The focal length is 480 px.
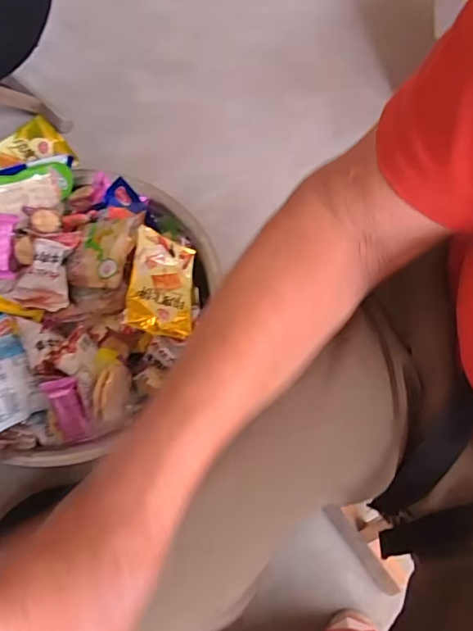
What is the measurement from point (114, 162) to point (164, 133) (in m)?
0.125

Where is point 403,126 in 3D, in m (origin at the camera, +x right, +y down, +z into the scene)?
(0.081, -0.091, 0.232)

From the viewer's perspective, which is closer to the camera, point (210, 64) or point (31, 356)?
point (31, 356)

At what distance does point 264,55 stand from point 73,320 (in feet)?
2.517

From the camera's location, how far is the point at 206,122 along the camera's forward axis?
3.294 ft

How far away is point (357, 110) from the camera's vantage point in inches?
39.71

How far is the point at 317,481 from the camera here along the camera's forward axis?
1.058ft

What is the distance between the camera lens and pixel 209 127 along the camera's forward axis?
1.001 metres

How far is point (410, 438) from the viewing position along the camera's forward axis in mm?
325

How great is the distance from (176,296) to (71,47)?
700 mm

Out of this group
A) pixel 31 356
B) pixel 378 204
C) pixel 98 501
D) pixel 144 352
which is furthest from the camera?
pixel 144 352

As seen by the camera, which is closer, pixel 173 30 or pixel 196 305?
pixel 196 305

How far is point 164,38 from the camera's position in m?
1.078

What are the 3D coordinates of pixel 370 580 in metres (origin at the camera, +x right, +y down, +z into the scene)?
(0.193, 0.382, 0.693)

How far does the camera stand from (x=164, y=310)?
66.0 centimetres

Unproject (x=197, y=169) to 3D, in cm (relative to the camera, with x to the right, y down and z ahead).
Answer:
(-7.8, -29.1, 95.9)

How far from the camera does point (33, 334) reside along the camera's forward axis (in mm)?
629

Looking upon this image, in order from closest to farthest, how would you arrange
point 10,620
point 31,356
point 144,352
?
point 10,620 → point 31,356 → point 144,352

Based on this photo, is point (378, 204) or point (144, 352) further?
point (144, 352)

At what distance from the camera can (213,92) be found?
1.038m

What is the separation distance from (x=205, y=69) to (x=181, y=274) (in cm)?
59.4

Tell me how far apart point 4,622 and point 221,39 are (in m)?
1.147

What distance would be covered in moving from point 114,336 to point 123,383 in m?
0.067
